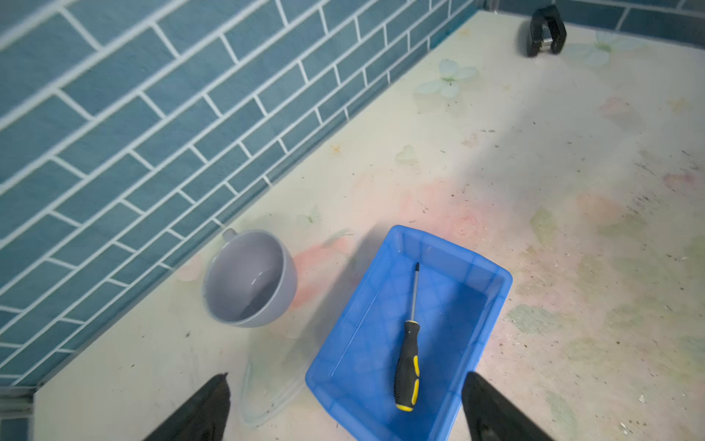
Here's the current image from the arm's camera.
If you stretched a string from the spot at pixel x=266, y=252 straight to the spot at pixel x=376, y=389, how long would it be in cm? Number only.
Answer:
22.5
Please determine how far apart the spot at pixel x=467, y=151 and the spot at pixel x=382, y=174 are. Report lengths in cm. Number only.
Answer:
14.1
Which of the two, the spot at pixel x=262, y=93 or the spot at pixel x=592, y=190, is further from the camera?
Answer:
spot at pixel x=262, y=93
Give me the direct distance from the spot at pixel x=631, y=362 to the spot at pixel x=262, y=93. Report lengths in cm. Number only.
Answer:
55.4
Does the spot at pixel x=376, y=389 or the spot at pixel x=382, y=174 sit farther from the camera?
Answer:
spot at pixel x=382, y=174
From where this photo was taken, how far away is the spot at pixel x=467, y=151 in cm? Number only.
Answer:
39.9
